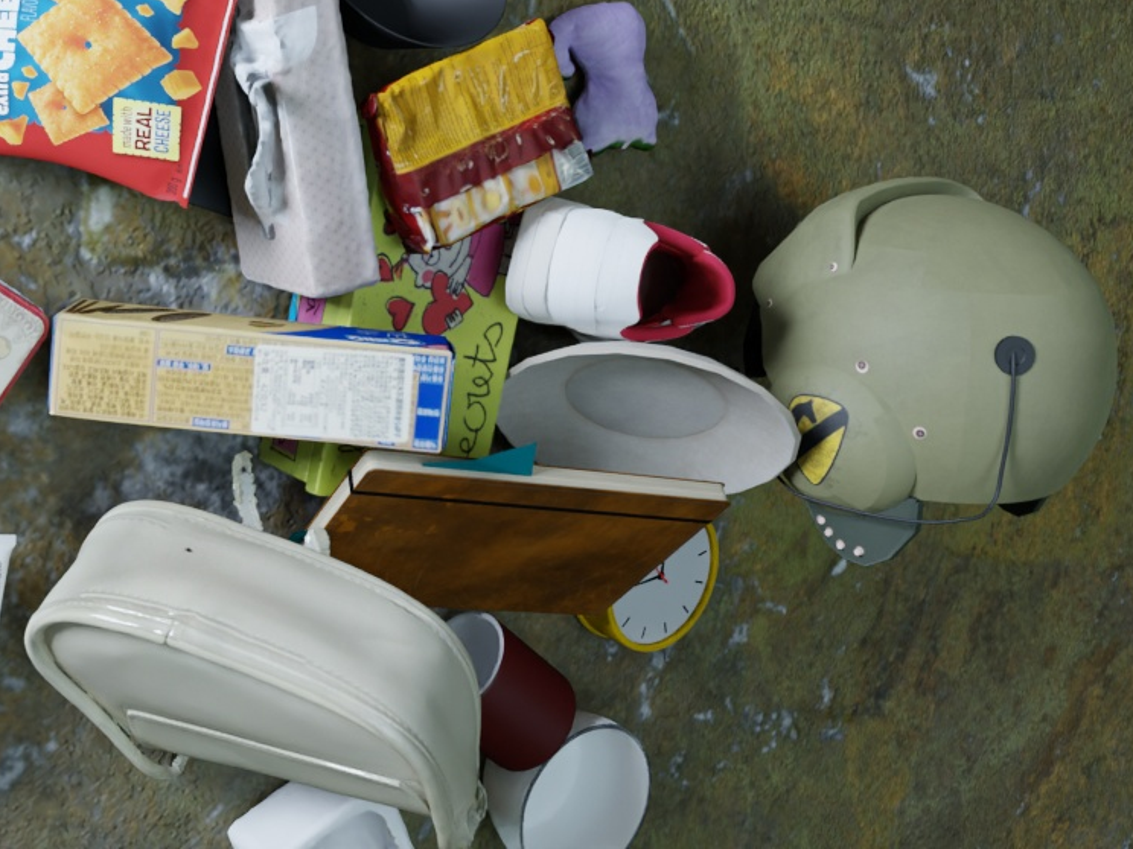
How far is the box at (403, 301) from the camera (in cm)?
82.6
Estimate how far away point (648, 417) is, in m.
0.851
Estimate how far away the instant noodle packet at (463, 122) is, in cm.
76.8
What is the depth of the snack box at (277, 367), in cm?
73.7
